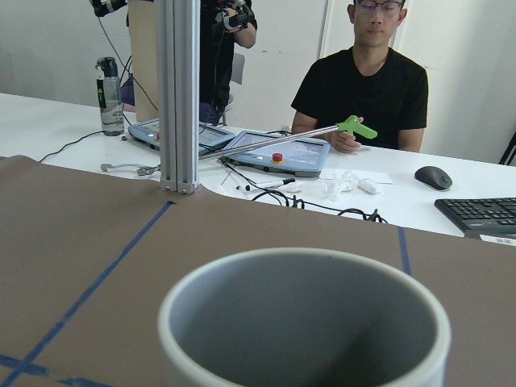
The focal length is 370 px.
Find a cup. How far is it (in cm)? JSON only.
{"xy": [285, 316], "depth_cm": 14.8}
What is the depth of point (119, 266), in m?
0.504
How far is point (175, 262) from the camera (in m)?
0.521
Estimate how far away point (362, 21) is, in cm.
127.3
